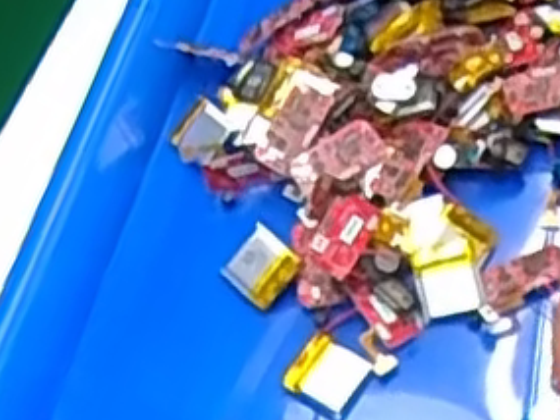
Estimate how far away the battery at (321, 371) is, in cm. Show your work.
Endpoints: (295, 356), (357, 396)
Actual size ≈ 2.1 cm
Size in the image = √((357 - 295)² + (396 - 356)²) = 74 px
Focal length ≈ 1160 px
Distance from the camera = focal length · actual size / size in the image = 1160 · 2.1 / 74 = 32.9 cm
